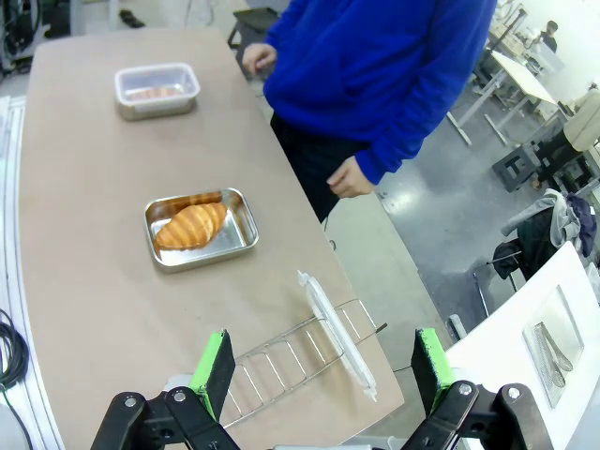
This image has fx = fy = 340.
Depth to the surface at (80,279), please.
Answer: I'd estimate 48.8 centimetres.
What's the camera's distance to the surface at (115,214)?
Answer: That's 56.6 centimetres.
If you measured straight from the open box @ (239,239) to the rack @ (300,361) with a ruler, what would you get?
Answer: ~25.1 centimetres
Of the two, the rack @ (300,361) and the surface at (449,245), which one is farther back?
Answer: I think the surface at (449,245).
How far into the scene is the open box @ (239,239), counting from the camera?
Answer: Approximately 63.6 centimetres.
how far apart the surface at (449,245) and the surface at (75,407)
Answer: Approximately 227.5 centimetres.
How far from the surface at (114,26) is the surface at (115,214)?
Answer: I get 193.2 centimetres.
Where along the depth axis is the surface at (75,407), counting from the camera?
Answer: Maybe 39.1 centimetres.
